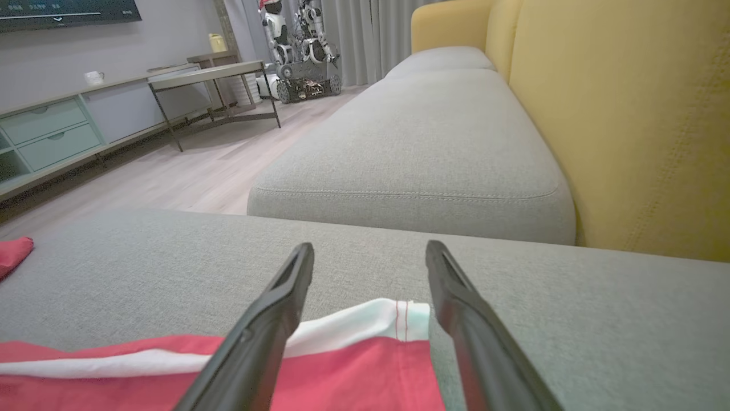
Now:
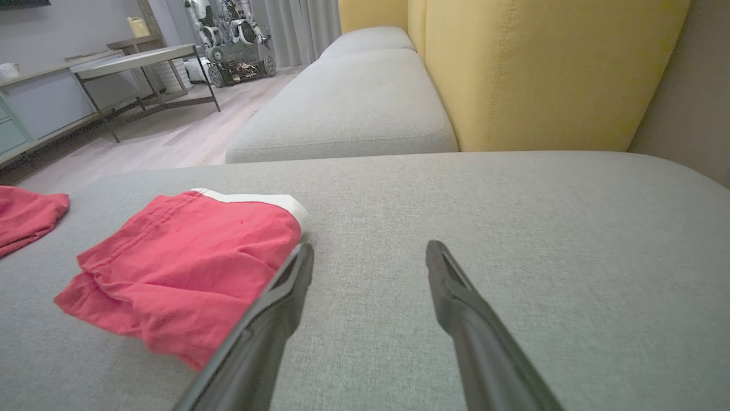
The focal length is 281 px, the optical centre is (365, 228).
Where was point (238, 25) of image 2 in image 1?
[309, 44]
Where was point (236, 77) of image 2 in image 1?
[302, 95]
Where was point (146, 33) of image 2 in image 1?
[223, 49]
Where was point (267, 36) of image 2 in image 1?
[336, 55]
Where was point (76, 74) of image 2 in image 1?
[150, 84]
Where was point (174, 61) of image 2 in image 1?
[246, 77]
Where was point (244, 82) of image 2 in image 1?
[309, 99]
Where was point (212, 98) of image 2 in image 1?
[274, 114]
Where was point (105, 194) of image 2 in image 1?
[65, 250]
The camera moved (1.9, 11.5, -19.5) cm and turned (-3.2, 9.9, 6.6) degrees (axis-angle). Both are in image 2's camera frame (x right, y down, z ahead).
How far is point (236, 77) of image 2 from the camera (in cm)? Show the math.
Match in image 1: (302, 95)
Lens distortion: small
With the camera's turn undone = (302, 95) rotated by (3.2, -9.9, -6.6) degrees = (228, 78)
Shift in x = 228 - 236 = -8 px, too small to triangulate
Depth ~ 291.7 cm
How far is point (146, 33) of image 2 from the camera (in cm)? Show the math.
Match in image 1: (223, 49)
Lens distortion: too large to triangulate
Depth ~ 244.1 cm
